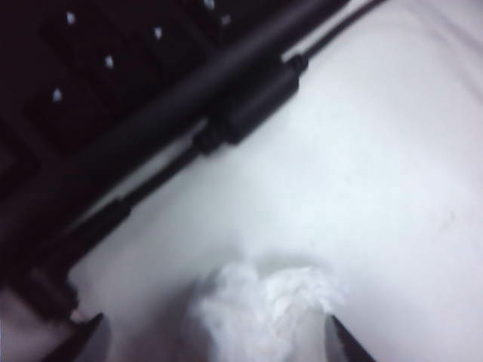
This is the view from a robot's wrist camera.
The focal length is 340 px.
### Determine if the end effector, advanced 31mm along its pointing direction, would still be short of the thick ferrite at pixel (249, 105). Answer in JSON.
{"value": true}

### Could you estimate how far the paper ball at pixel (264, 312) is from the fingertips of the gripper (millimeters)? Answer in JSON.
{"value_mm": 17}

### teleop check: sideways distance from claw to the thick ferrite at pixel (249, 105) (millimeters)? Answer in JSON. Positive means right.
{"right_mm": 9}

### What's the tool-frame vertical offset between the gripper's line and the thick ferrite at pixel (249, 105) (millimeters)? Answer in JSON. Use signs: + is up.
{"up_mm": 47}

